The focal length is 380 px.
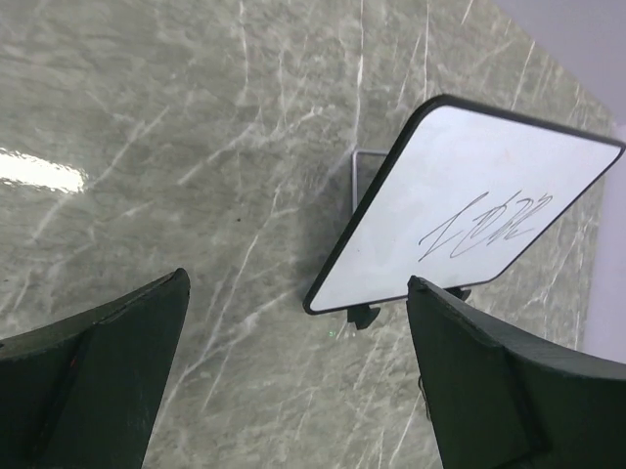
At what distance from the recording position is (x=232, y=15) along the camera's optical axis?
1.008ft

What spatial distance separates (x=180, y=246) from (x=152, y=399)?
7.46 inches

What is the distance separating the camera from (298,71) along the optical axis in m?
0.344

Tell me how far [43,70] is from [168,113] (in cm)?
7.9

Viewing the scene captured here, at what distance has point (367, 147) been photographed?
394mm

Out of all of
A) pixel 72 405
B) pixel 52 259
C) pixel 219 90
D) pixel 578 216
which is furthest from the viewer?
pixel 578 216

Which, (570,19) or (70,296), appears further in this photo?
(570,19)

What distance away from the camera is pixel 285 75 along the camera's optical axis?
0.337 m

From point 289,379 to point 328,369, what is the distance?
0.045 m

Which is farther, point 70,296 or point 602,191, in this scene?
point 602,191

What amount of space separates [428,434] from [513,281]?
0.833 ft

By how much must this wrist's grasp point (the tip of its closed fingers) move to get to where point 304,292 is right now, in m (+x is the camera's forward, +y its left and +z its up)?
(0.211, 0.001, -0.035)

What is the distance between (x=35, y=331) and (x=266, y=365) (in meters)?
0.273

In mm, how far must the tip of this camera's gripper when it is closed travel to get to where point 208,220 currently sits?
177

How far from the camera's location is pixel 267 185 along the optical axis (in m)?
0.333

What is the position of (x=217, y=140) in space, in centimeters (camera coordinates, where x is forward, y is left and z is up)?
(30.6, 7.5, 7.8)

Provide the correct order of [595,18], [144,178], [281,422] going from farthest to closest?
[595,18] → [281,422] → [144,178]

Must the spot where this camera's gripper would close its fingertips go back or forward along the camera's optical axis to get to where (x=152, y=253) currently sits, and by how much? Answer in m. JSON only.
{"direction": "forward", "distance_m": 0.134}

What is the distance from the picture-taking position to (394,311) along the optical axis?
0.429 meters

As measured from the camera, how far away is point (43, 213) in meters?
0.245

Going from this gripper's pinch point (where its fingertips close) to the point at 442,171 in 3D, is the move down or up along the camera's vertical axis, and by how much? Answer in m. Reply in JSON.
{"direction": "up", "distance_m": 0.063}

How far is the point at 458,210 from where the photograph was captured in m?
0.317

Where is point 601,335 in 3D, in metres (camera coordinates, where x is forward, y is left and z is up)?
(0.741, -0.567, -0.193)

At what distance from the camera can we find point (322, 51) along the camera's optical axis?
35.7 centimetres

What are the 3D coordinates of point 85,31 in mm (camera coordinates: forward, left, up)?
(252, 151, 137)

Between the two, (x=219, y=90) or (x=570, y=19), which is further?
(x=570, y=19)

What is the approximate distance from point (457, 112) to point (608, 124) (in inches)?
28.43
